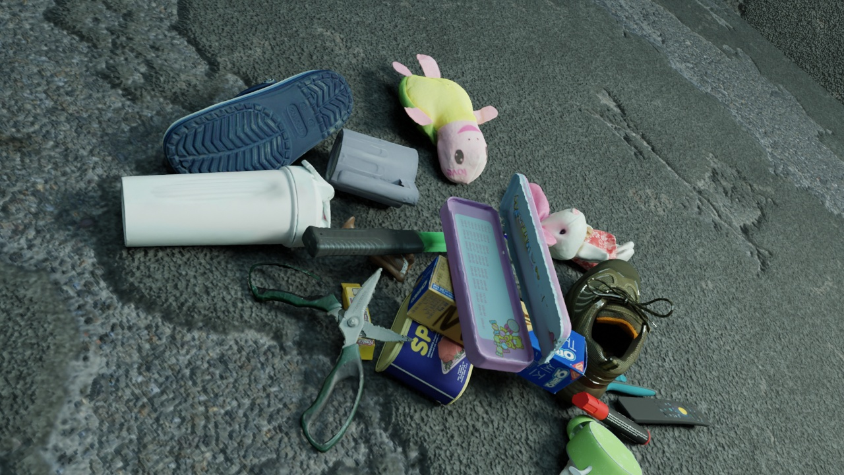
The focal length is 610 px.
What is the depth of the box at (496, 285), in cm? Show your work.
Opposite edges: (464, 198), (516, 373)
Actual size across the line of sight ≈ 19.2 cm
Apparent size = √((516 − 464)² + (373 − 198)²) = 183 px
Distance from the camera = focal length × actual size / apparent size = 610 × 19.2 / 183 = 64.0 cm
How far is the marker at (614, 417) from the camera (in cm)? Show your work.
Opposite edges: (574, 395), (649, 442)
Actual size across the line of sight ≈ 11.0 cm
Apparent size = √((649 − 574)² + (442 − 395)²) = 89 px
Distance from the camera = focal length × actual size / apparent size = 610 × 11.0 / 89 = 75.4 cm
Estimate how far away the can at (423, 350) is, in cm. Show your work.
Opposite edges: (391, 326), (472, 369)
Actual size across the line of sight ≈ 10.6 cm
Apparent size = √((472 − 391)² + (369 − 326)²) = 92 px
Distance from the camera = focal length × actual size / apparent size = 610 × 10.6 / 92 = 70.3 cm
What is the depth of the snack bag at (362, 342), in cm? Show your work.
Opposite edges: (345, 282), (371, 360)
Actual size across the line of sight ≈ 9.4 cm
Apparent size = √((371 − 345)² + (360 − 282)²) = 82 px
Distance from the camera = focal length × actual size / apparent size = 610 × 9.4 / 82 = 69.9 cm
